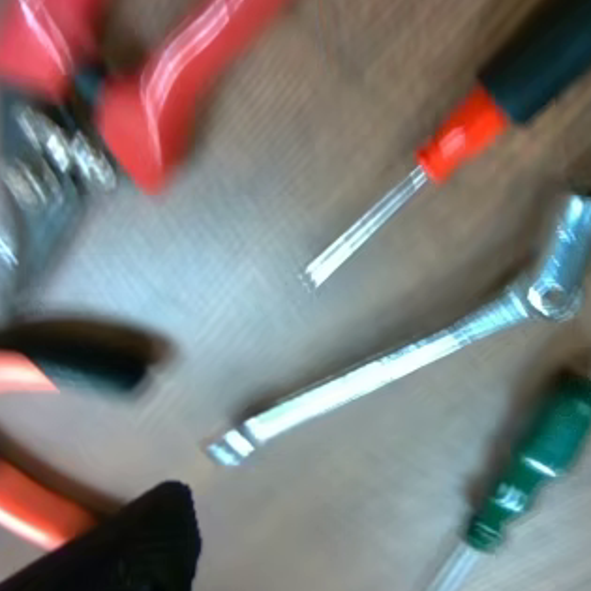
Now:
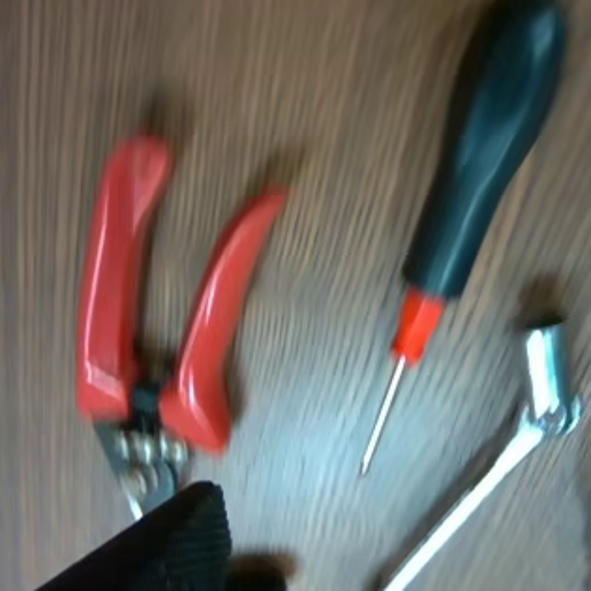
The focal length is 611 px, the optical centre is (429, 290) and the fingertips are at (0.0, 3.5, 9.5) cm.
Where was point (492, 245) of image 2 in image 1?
[578, 92]
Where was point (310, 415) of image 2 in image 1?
[275, 197]
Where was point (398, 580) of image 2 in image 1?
[285, 411]
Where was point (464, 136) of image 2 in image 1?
out of view
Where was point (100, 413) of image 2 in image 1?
[15, 76]
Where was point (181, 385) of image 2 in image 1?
[147, 86]
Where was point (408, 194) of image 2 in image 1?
out of view
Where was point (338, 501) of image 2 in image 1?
[258, 305]
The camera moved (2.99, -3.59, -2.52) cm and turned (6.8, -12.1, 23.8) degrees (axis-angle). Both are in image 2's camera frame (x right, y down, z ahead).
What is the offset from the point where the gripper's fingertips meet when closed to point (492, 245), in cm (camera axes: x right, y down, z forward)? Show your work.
In image 1: (578, 92)
Lens distortion: small
Corrected for the turn = (578, 92) rotated by (-6.8, 12.1, -23.8) degrees = (629, 88)
Parallax in y = 88 - 245 = -157 px
Pixels from centre = 88 - 290 = -202 px
Depth = (focal length * move down - pixels from centre * move ahead) / parallax = (611 * (-3.59) - (-202) * (-2.52)) / (-157) = (-2193.49 - 509.04) / (-157) = -2702.53 / (-157) = 17.2 cm
Right of the camera = (x - centre x) * depth / focal length = (492 - 429) * 17.2 / 611 = 1.8 cm
Down from the camera = (y - centre y) * depth / focal length = (245 - 290) * 17.2 / 611 = -1.3 cm
From the fingertips = (right, down, depth) - fingertips = (1.8, -1.3, 17.2) - (0.0, 3.5, 9.5) = (1.8, -4.8, 7.7) cm
Is that point where the fingertips would close? no
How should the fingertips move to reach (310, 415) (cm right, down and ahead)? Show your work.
In image 1: (275, 197)
Lens distortion: small
Corrected for the turn = (275, 197) rotated by (-6.8, 12.1, -23.8) degrees = (396, 312)
Parallax in y = 312 - 415 = -103 px
Pixels from centre = 312 - 290 = 22 px
Depth = (focal length * move down - pixels from centre * move ahead) / parallax = (611 * (-3.59) - 22 * (-2.52)) / (-103) = (-2193.49 - (-55.44)) / (-103) = -2138.05 / (-103) = 20.8 cm
Right of the camera = (x - centre x) * depth / focal length = (310 - 429) * 20.8 / 611 = -4.1 cm
Down from the camera = (y - centre y) * depth / focal length = (415 - 290) * 20.8 / 611 = 4.3 cm
From the fingertips = (right, down, depth) - fingertips = (-4.1, 4.3, 20.8) - (0.0, 3.5, 9.5) = (-4.1, 0.8, 11.3) cm
Is that point where the fingertips would close? no
